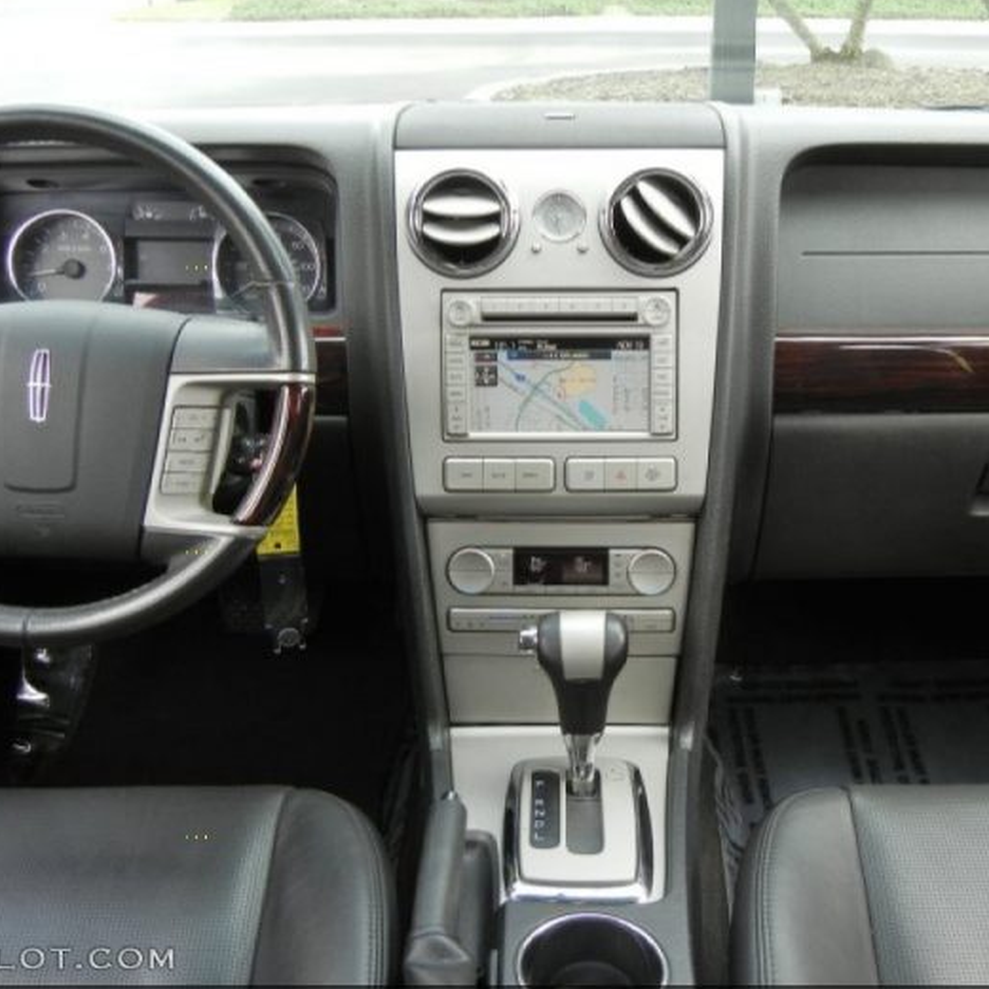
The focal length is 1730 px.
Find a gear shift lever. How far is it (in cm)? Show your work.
Position in the image: (579, 680)
Endpoints: (576, 610), (585, 794)
Size in pixels = √((585 - 576)² + (794 - 610)²) = 184 px
Real size ≈ 14.1 cm
Distance from the camera = focal length · real size / size in pixels = 1730 · 14.1 / 184 = 132.6 cm
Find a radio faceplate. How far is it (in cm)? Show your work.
Position in the image: (559, 335)
Endpoints: (555, 149), (559, 517)
Size in pixels = √((559 - 555)² + (517 - 149)²) = 368 px
Real size ≈ 29.1 cm
Distance from the camera = focal length · real size / size in pixels = 1730 · 29.1 / 368 = 136.8 cm
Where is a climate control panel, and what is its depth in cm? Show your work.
Position in the image: (560, 570)
Endpoints: (445, 570), (674, 570)
Size in pixels = 674 - 445 = 229 px
Real size ≈ 19.4 cm
Distance from the camera = focal length · real size / size in pixels = 1730 · 19.4 / 229 = 146.6 cm
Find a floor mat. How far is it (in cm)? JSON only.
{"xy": [906, 727], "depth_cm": 180.4}
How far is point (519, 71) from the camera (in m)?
1.44
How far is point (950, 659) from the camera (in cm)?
189.8
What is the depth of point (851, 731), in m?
1.80
